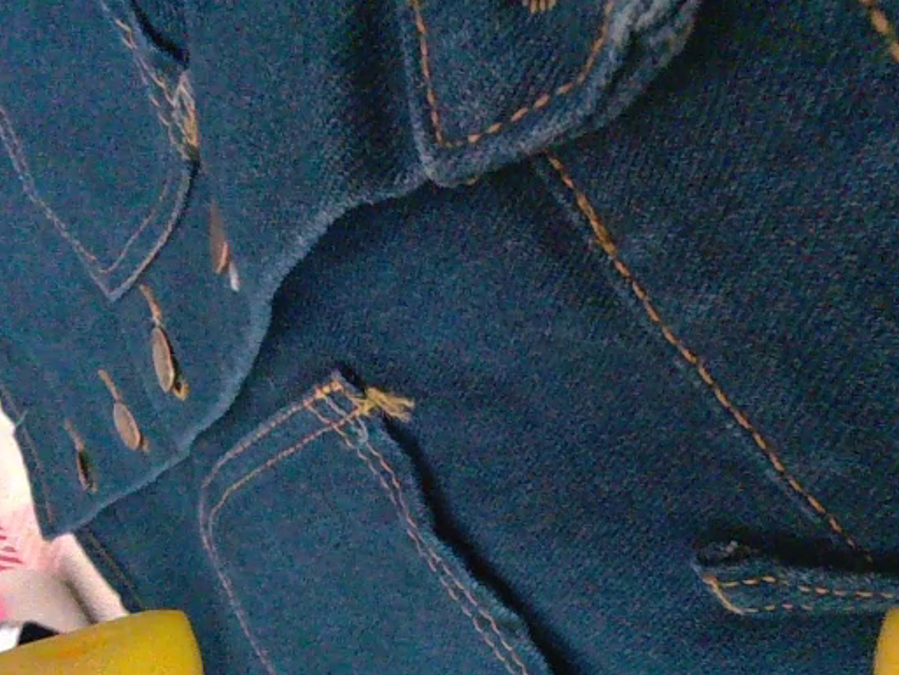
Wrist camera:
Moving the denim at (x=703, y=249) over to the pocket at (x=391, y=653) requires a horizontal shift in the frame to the left.
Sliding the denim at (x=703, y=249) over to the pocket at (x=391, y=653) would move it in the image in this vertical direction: down.
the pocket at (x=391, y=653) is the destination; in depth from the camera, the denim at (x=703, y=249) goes farther
